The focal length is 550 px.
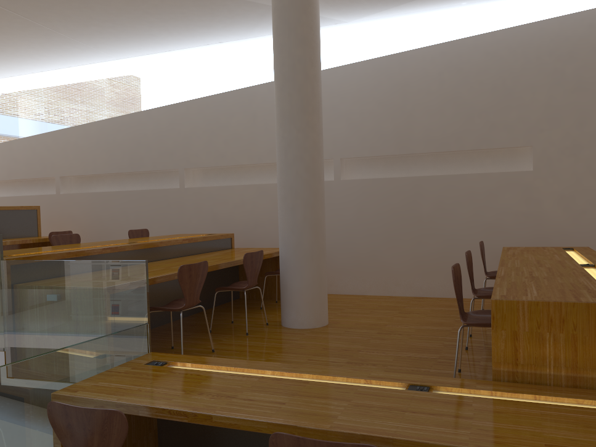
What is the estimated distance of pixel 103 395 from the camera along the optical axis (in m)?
2.47

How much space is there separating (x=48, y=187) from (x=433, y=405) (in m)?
7.86

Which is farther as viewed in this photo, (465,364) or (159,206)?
(159,206)

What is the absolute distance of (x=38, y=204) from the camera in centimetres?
835

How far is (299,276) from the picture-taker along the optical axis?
4775mm

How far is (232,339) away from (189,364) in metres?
1.52

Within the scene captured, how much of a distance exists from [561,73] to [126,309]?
4909 mm

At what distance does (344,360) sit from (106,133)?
18.3ft

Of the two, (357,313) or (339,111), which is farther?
(339,111)

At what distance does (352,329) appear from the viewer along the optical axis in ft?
15.4

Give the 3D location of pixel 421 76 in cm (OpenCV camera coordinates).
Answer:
(140, -165, 619)

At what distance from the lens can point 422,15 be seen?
6282mm

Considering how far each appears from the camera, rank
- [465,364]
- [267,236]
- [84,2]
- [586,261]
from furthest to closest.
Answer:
[267,236] → [84,2] → [586,261] → [465,364]

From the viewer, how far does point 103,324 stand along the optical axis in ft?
10.9

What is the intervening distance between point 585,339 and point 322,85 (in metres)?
4.84

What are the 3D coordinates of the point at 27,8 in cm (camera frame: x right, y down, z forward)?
(-301, -239, 607)

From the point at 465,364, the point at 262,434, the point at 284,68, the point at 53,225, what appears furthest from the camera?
the point at 53,225

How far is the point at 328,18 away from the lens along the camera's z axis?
251 inches

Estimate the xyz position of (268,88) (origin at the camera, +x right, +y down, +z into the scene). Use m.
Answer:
(-0.37, -1.70, 6.88)

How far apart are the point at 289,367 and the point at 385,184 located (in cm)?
390

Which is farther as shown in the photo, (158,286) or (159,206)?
(159,206)

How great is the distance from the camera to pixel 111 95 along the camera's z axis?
26.0 ft

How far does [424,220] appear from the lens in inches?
245
